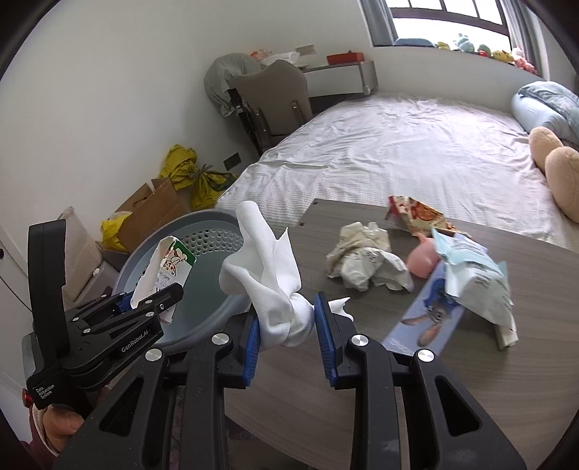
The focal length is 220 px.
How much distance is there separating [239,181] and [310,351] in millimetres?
629

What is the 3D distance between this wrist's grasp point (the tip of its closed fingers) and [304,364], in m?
0.088

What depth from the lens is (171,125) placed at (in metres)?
1.133

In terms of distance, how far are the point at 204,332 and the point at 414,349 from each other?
0.625 feet

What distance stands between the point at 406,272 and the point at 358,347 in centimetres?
14.4

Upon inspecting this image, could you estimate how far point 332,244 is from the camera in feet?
0.886

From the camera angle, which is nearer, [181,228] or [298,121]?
[181,228]

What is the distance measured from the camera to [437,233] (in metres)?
0.162

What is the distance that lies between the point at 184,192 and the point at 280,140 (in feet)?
2.325

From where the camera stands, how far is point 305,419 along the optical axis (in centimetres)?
13.9

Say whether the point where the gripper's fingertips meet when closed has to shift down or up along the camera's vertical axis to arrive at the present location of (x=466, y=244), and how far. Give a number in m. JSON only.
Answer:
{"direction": "up", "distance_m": 0.034}

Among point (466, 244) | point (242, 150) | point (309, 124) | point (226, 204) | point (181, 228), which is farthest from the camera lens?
point (242, 150)

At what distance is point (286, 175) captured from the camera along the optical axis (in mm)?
621

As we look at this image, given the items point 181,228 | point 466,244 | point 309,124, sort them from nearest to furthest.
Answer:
1. point 466,244
2. point 181,228
3. point 309,124

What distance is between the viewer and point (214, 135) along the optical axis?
142.3 cm

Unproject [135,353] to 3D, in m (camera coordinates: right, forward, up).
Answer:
(-0.097, 0.102, -0.070)

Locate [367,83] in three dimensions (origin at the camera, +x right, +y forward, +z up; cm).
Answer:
(46.0, 101.6, 94.6)

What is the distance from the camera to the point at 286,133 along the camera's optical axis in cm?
128.7

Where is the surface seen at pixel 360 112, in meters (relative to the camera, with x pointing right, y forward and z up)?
(0.358, 0.947, 0.653)

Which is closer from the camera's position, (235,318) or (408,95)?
(235,318)

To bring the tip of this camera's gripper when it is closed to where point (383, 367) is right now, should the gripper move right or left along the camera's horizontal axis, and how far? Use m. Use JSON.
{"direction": "right", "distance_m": 0.029}

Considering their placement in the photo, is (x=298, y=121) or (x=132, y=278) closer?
(x=132, y=278)

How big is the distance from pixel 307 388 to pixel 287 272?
11.7 cm

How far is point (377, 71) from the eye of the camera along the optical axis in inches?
45.92

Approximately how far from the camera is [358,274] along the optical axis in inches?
7.52

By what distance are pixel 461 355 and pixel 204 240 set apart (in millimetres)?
429

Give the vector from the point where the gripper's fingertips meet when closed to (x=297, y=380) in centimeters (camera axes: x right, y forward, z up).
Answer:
(0.5, 3.8, -8.5)
